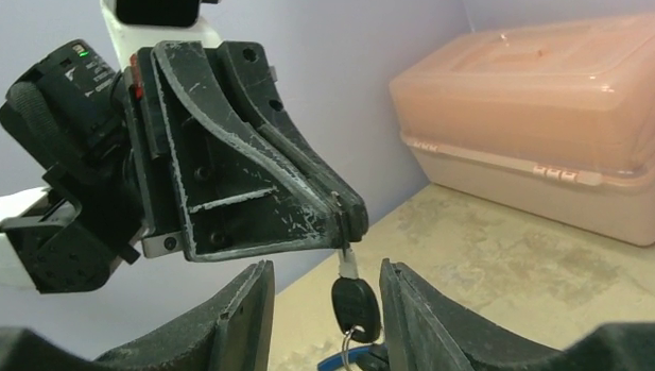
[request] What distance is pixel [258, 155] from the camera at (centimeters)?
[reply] About 17.6 centimeters from the camera.
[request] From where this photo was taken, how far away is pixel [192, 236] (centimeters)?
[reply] 20.1 centimeters, roughly.
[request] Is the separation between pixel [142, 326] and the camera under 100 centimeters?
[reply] Yes
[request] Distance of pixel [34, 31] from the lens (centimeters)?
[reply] It's about 59.6 centimeters away.
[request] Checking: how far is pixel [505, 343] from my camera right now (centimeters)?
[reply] I'd estimate 7.3 centimeters.
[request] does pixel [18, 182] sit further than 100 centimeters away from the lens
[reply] No
